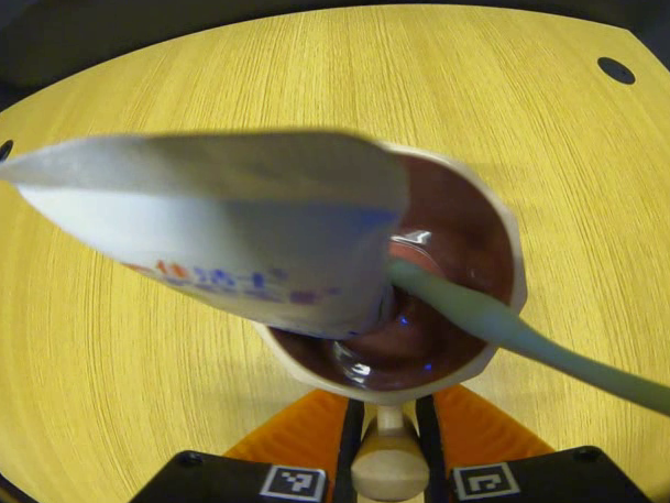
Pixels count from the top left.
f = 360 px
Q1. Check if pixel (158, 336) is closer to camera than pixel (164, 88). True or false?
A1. True

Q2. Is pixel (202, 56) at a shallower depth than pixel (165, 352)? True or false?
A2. False

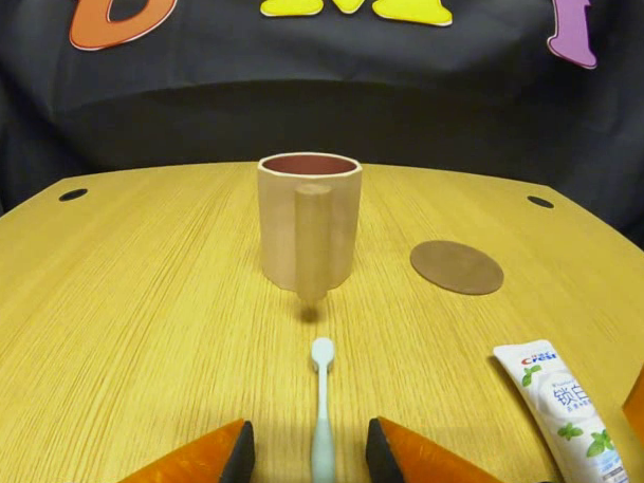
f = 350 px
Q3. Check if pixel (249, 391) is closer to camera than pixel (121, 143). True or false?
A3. True

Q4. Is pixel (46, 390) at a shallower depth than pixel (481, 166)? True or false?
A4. True

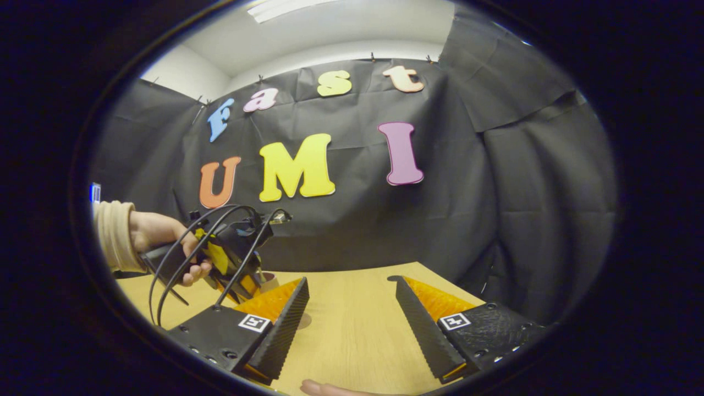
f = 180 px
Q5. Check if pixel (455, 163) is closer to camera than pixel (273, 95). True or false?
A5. True

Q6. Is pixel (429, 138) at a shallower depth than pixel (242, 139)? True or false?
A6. True

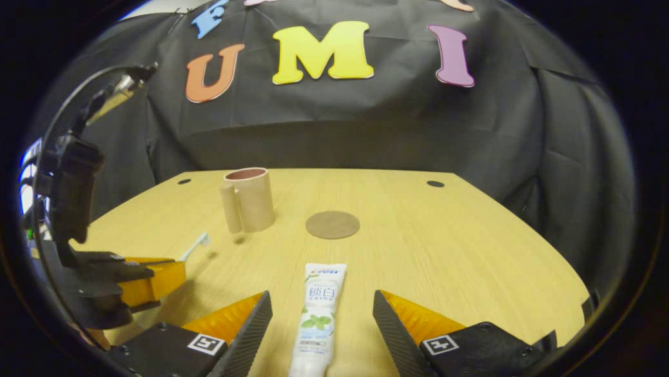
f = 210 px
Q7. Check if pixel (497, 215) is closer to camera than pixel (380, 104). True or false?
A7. True

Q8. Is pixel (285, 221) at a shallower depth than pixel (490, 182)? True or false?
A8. True

